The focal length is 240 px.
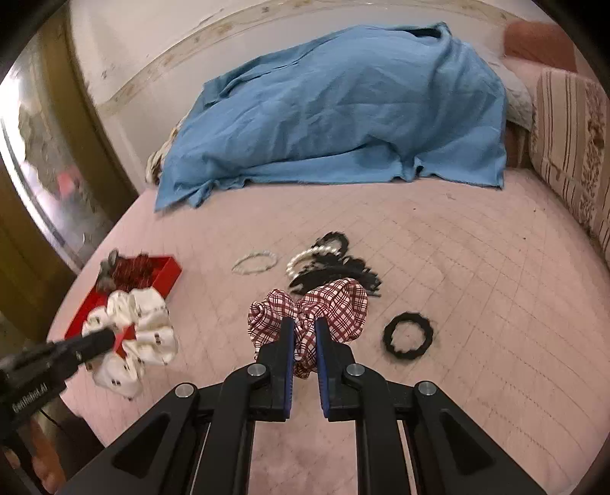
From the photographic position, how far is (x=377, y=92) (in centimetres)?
37.6

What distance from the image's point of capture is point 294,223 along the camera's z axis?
0.409 metres

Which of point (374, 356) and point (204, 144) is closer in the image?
point (374, 356)

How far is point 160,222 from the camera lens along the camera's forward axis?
1.844 feet

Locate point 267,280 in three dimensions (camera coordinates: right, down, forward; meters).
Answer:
(-0.047, 0.024, 0.329)

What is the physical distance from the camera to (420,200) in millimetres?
377

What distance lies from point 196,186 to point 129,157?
0.829 meters

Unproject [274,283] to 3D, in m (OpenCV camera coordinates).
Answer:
(-0.036, 0.028, 0.322)

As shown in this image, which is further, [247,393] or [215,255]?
[215,255]

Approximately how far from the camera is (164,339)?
14.6cm

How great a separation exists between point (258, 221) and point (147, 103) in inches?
39.28

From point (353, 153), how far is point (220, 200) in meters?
0.342

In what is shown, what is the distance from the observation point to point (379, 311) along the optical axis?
256 millimetres

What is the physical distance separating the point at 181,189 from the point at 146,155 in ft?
2.347

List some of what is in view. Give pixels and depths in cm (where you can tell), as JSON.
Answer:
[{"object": "white scrunchie", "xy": [133, 335]}, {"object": "red-and-white plaid scrunchie", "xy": [324, 304], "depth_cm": 13.7}, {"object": "black hair tie", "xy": [408, 335]}, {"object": "pale bead bracelet", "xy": [254, 262]}, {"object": "pearl bracelet", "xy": [311, 253]}]

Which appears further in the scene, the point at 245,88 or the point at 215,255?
the point at 245,88

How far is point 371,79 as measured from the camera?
364 millimetres

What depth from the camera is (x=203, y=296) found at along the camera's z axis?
1.094ft
